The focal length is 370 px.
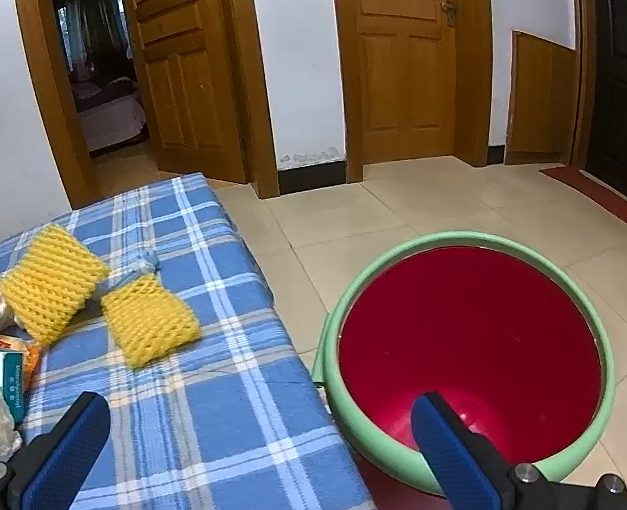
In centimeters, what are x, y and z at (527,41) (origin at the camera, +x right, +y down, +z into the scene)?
(137.2, -133.5, 170.6)

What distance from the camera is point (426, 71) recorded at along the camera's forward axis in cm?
189.4

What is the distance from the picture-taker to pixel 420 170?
6.548ft

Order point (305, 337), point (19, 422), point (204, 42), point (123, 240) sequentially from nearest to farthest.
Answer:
point (19, 422) < point (123, 240) < point (305, 337) < point (204, 42)

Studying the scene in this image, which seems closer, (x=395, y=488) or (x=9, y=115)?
(x=395, y=488)

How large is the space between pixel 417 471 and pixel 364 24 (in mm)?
1985

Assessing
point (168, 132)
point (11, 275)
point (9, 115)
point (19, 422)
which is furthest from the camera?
point (168, 132)

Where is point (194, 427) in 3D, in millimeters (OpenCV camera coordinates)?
(-63, 95, 177)

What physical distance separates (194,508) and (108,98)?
12.378 feet

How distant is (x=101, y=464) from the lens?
152 millimetres

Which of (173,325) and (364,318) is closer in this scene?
(173,325)

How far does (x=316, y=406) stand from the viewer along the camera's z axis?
190mm

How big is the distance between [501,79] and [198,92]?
5.760 ft

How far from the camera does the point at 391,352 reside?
388mm

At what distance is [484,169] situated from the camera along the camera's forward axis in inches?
80.70

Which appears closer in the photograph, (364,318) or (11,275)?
(11,275)

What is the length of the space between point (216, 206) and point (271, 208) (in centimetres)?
127.5

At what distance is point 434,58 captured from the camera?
6.120 feet

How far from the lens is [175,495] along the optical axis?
0.14 meters

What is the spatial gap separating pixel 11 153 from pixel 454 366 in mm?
1778

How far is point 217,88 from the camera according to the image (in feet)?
5.48

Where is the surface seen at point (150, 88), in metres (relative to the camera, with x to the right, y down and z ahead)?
(-0.950, -1.048, 1.923)

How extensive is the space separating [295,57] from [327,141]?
43.8 cm
